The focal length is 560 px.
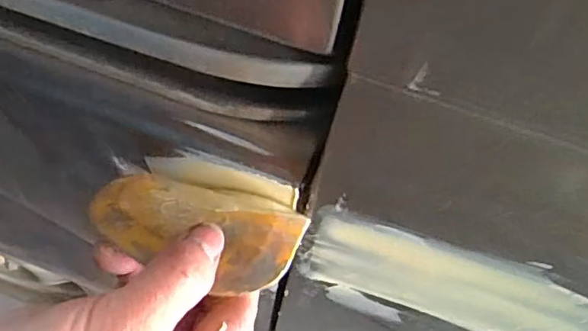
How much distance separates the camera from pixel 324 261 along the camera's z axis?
1.058 ft

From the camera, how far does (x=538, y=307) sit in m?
0.287

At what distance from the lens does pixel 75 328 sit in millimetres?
192

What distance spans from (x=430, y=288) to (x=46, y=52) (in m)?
0.229

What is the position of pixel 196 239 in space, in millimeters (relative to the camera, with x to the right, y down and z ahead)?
(-40, 30, 228)

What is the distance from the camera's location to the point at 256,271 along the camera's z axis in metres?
0.235

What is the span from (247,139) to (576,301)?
0.569 ft

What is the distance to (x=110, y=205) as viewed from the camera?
26.1 centimetres

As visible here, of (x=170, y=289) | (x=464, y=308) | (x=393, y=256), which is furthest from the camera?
(x=464, y=308)

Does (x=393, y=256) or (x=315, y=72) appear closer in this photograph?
(x=315, y=72)

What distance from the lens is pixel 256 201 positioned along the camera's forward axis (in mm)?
276

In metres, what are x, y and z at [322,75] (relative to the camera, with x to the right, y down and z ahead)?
(0.011, -0.035, 0.219)

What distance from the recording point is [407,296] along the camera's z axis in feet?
1.077

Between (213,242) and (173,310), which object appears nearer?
(173,310)

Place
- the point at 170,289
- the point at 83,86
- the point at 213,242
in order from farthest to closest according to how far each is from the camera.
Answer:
the point at 83,86
the point at 213,242
the point at 170,289

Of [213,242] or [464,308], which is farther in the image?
[464,308]

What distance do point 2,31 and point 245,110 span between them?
0.116 metres

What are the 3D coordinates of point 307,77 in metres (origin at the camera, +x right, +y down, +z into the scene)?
(0.005, -0.035, 0.219)

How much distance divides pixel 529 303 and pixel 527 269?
41mm

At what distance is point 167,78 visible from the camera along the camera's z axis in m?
0.240

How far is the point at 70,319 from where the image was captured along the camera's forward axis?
19.4 centimetres

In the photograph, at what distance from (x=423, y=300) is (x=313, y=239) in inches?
3.19

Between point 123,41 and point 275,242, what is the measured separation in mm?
107
